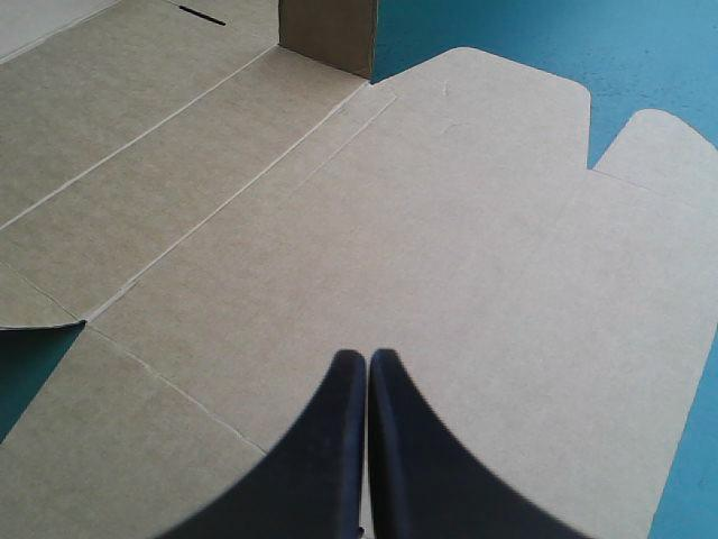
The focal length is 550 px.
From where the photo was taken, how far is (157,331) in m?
0.308

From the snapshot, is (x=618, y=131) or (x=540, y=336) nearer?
(x=540, y=336)

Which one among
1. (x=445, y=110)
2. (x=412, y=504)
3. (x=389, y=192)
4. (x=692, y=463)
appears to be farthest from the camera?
(x=445, y=110)

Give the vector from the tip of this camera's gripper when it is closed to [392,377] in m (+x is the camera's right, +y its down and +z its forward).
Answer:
(0.005, -0.007, -0.019)

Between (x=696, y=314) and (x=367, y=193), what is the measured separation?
0.686 feet

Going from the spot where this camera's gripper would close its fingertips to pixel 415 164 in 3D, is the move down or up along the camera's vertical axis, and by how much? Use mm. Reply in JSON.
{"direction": "up", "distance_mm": 89}

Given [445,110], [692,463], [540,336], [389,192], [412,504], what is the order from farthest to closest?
[445,110]
[389,192]
[540,336]
[692,463]
[412,504]

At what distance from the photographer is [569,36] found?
0.505 m

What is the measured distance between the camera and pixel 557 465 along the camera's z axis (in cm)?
26.3

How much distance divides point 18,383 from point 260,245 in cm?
14.7

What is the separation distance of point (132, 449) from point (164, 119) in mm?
257

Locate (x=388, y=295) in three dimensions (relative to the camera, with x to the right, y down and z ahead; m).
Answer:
(0.018, 0.031, 0.324)

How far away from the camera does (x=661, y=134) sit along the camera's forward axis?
1.373ft

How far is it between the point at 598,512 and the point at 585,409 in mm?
48

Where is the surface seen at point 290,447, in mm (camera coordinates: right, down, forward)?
(-10, 30, 81)

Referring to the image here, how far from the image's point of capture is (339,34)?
45.4 centimetres

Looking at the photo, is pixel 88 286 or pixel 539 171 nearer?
pixel 88 286

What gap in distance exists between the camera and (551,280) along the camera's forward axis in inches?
13.07

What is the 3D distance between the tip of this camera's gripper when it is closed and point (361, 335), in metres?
0.186

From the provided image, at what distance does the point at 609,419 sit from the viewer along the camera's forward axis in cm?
27.7

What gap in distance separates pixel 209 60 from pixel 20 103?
0.497 ft

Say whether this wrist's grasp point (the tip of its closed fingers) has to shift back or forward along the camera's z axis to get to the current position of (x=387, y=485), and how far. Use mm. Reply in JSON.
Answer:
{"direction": "back", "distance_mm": 50}

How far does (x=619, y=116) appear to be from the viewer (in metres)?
0.432

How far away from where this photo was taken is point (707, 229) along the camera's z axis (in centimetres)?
35.8

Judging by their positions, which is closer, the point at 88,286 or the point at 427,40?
the point at 88,286

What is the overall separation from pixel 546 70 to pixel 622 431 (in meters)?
0.312

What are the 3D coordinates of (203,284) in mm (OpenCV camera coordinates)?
(-91, 24, 329)
